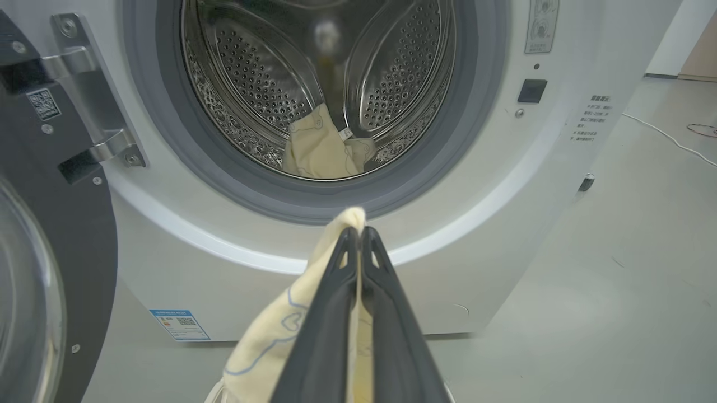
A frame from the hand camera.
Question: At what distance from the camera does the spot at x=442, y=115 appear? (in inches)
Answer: I'd estimate 11.8 inches.

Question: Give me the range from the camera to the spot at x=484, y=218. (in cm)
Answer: About 34.1 centimeters.

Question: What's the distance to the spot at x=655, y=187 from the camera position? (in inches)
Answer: The spot at x=655, y=187 sits about 42.5 inches away.

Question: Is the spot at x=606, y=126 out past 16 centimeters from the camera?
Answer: yes

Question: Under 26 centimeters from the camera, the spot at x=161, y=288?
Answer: no

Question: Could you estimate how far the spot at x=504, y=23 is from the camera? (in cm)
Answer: Somewhere near 22.5 centimeters.

